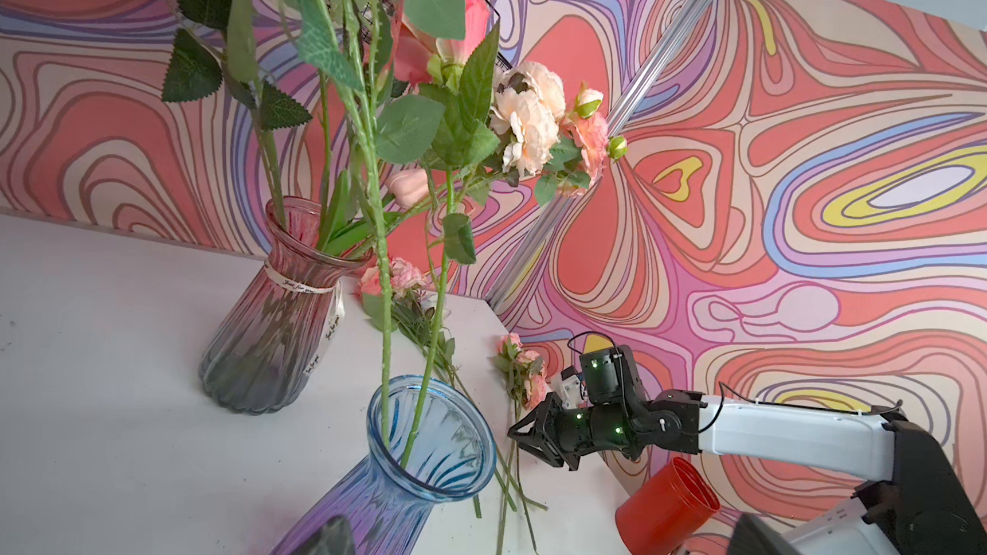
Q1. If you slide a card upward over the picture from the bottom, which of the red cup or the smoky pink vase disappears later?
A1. the smoky pink vase

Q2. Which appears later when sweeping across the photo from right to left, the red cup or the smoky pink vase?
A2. the smoky pink vase

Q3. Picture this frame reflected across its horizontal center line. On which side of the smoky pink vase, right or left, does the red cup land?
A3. right

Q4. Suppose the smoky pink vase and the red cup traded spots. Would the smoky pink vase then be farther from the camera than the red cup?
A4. yes

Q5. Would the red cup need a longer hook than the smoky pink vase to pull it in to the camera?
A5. yes

